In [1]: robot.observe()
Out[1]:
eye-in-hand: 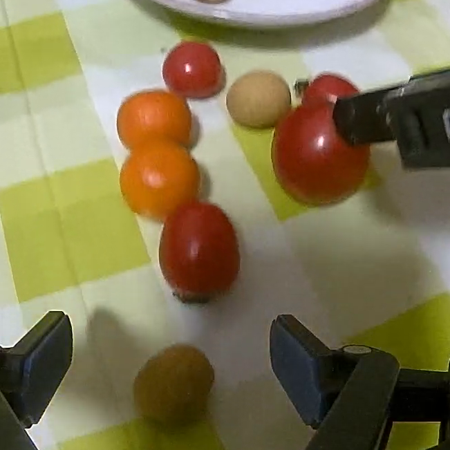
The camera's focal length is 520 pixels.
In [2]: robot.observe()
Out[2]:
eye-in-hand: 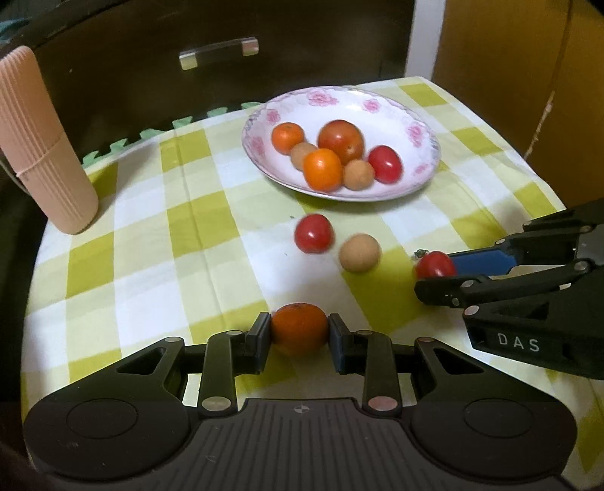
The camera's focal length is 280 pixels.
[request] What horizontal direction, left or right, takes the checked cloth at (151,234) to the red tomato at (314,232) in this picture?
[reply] right
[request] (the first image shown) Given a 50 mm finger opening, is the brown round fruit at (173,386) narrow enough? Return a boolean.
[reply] true
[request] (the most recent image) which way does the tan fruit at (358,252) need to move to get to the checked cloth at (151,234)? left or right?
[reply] left
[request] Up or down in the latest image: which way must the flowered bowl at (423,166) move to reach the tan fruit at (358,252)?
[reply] down
